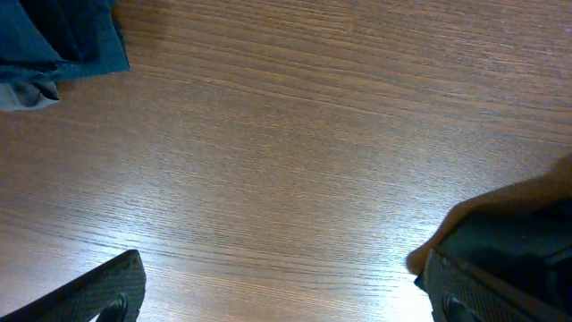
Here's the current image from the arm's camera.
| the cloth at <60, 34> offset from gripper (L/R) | 13.7 centimeters to the left |
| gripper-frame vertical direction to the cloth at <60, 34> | up |
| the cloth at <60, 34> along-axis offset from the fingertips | 12.0 centimeters |
